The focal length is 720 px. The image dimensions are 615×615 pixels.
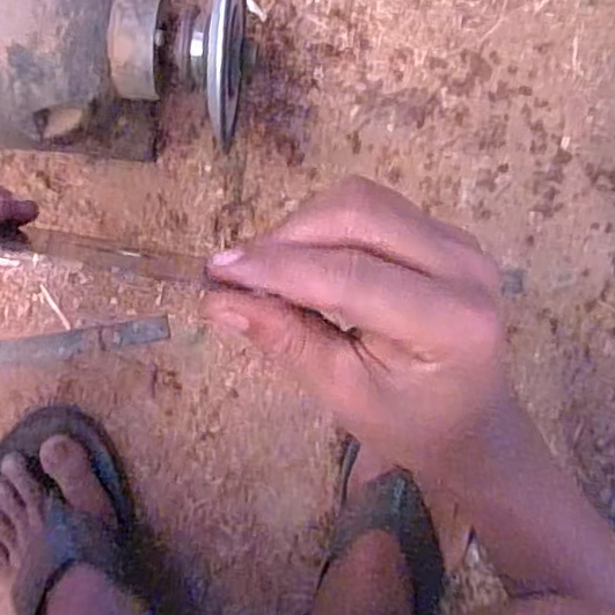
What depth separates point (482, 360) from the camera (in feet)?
0.769

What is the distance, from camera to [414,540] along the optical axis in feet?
1.750

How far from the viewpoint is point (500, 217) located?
0.563m

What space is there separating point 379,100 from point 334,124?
41 mm

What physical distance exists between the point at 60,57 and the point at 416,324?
0.851ft

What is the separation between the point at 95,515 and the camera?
59.5cm

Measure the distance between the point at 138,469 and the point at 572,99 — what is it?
1.500 feet

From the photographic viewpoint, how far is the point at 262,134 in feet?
1.823

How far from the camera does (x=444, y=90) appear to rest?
548 mm

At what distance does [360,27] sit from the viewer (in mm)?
539

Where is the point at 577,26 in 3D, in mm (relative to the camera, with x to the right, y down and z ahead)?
(212, -222, 541)

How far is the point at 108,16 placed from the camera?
389 millimetres

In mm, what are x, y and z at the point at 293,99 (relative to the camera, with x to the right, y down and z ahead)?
(-11, -165, 549)

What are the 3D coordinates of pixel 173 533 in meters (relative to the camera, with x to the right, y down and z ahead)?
(-0.110, 0.180, 0.626)

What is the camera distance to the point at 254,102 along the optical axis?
1.812 ft
